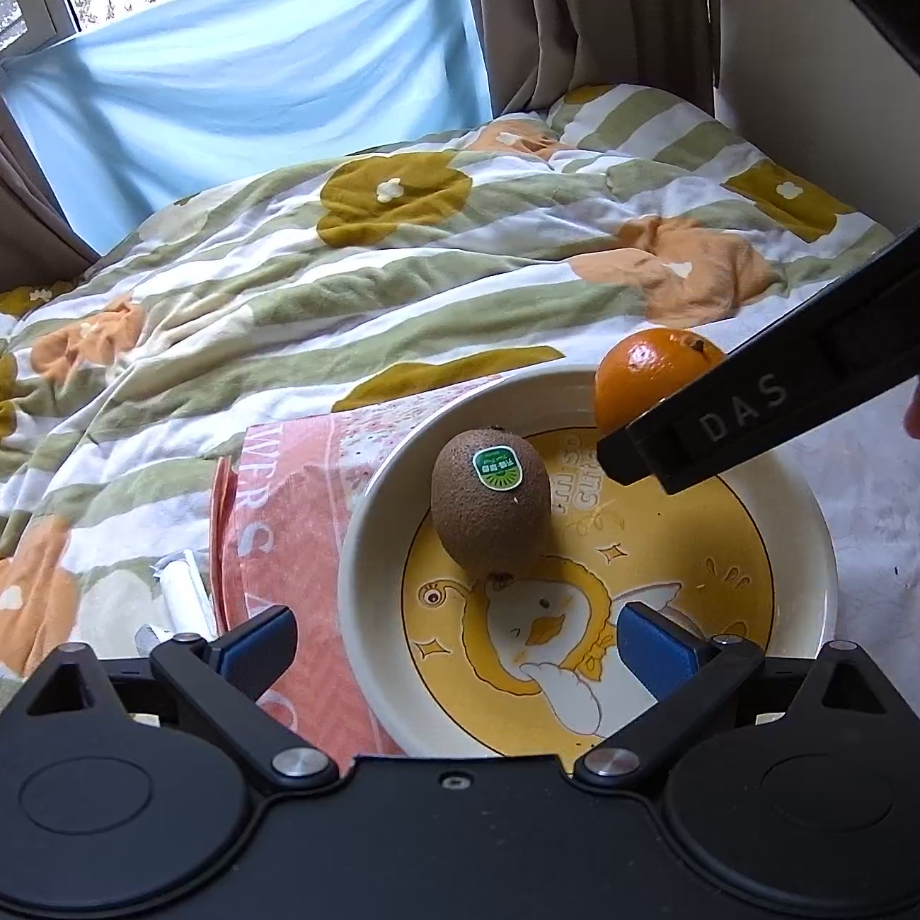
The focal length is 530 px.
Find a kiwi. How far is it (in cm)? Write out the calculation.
Position in the image: (490, 510)
Opposite edges: (488, 577), (493, 428)
Apparent size = √((493 − 488)² + (577 − 428)²) = 149 px
Real size ≈ 6.2 cm
Depth = focal length × real size ÷ apparent size = 530 × 6.2 ÷ 149 = 22.1 cm
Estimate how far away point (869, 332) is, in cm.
6.1
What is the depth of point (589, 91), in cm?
87.8
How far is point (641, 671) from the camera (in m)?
0.125
